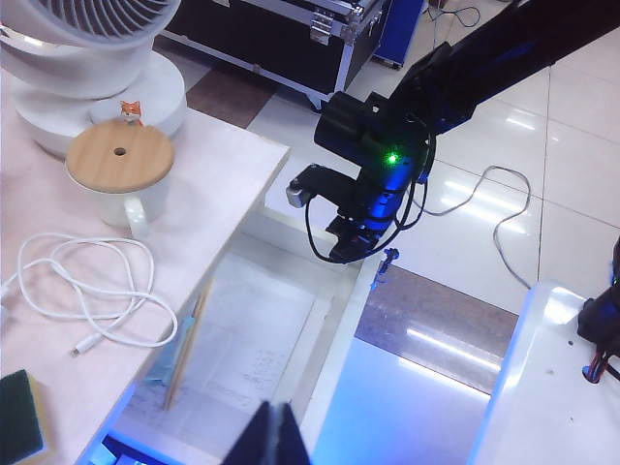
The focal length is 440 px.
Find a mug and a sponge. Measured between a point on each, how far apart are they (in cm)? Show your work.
Mug: at (122, 170), depth: about 44.9 cm
Sponge: at (16, 417), depth: about 34.4 cm
Difference in the image plane: about 21.1 cm
Depth difference = 44.9 - 34.4 = 10.5 cm
Distance = sqrt(difference in the image plane^2 + depth difference^2) = sqrt(21.1^2 + 10.5^2) = 23.6 cm
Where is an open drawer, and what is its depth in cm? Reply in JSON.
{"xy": [261, 338], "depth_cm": 62.6}
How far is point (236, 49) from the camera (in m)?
1.833
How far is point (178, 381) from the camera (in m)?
0.561
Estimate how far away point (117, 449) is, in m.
0.502
